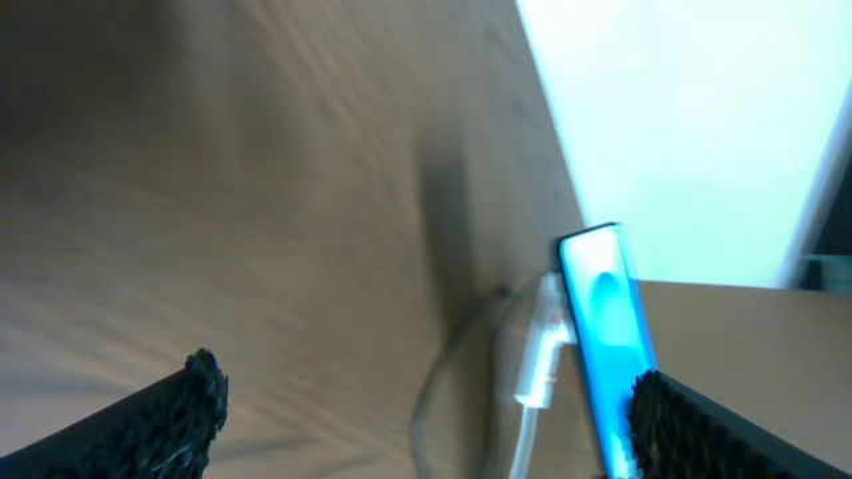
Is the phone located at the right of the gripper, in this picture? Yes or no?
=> Yes
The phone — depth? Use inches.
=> 9.9
